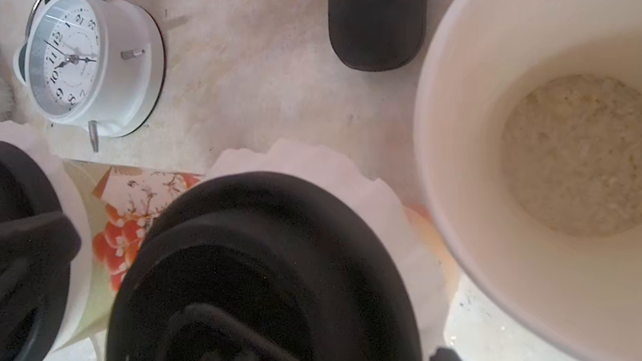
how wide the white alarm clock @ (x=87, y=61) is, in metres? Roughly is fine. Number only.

0.13

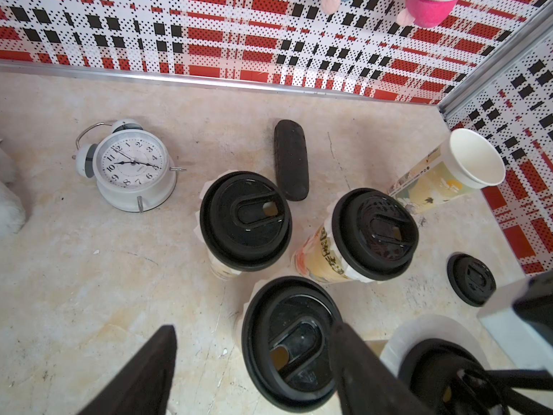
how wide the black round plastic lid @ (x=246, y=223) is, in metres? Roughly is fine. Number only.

0.08

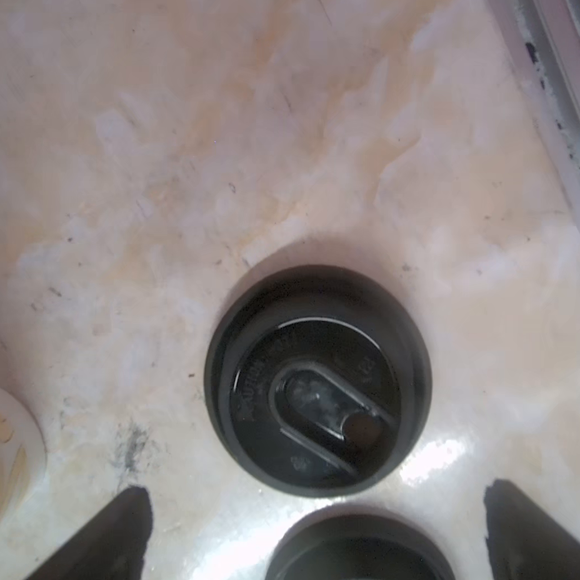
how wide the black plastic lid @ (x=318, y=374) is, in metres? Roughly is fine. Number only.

0.08

